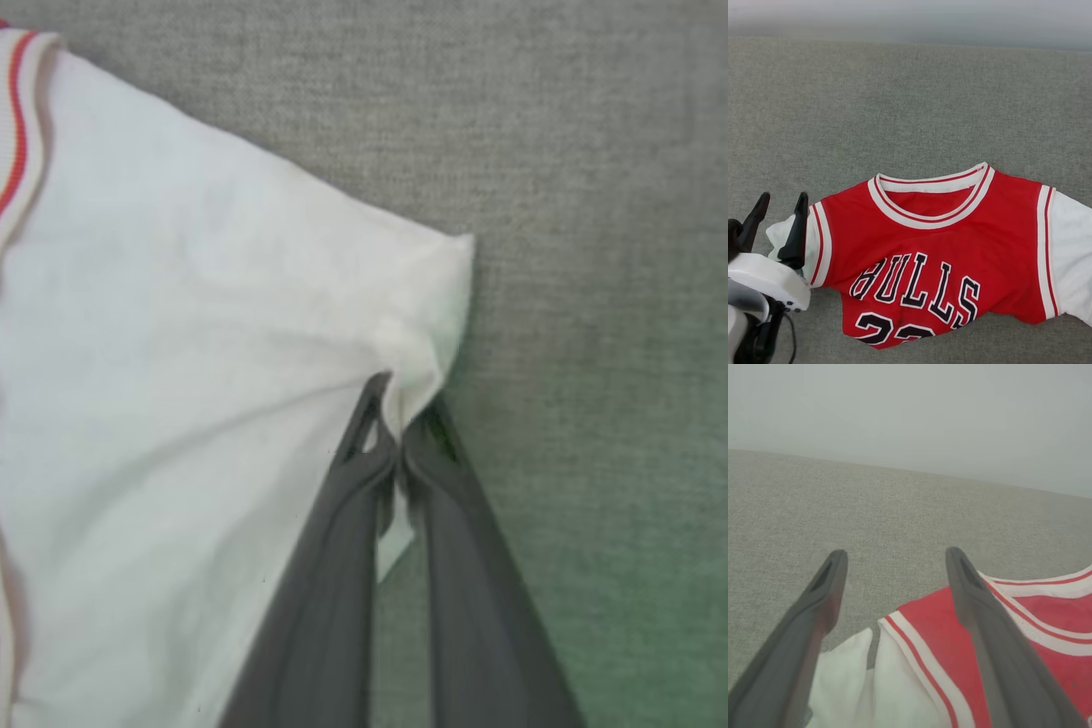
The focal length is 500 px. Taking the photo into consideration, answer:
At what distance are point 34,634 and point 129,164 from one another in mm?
110

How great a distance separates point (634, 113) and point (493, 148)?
0.026 meters

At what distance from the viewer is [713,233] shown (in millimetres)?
83

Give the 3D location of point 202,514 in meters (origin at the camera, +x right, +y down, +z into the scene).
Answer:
(-0.035, 0.032, 0.107)

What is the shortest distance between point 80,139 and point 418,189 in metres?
0.077

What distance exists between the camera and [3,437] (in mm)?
117

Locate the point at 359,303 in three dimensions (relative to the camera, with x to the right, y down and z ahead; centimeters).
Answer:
(-0.1, -1.2, 9.8)

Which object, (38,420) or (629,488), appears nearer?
(629,488)

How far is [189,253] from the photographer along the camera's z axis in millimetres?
106

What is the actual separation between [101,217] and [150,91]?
3.0cm

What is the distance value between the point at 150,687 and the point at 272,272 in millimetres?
95

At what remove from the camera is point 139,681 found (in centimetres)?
11.0

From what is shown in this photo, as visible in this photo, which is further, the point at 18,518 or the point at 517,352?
the point at 18,518

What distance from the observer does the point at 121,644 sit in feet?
0.364

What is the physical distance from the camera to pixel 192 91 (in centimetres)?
10.8

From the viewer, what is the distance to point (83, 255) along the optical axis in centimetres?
11.3

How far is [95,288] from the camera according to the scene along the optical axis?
0.112 metres

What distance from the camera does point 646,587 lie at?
86mm

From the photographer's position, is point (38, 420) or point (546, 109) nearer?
point (546, 109)

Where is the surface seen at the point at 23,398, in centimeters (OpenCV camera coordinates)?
(-7.9, 0.8, 11.7)

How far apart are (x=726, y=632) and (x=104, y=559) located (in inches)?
4.99
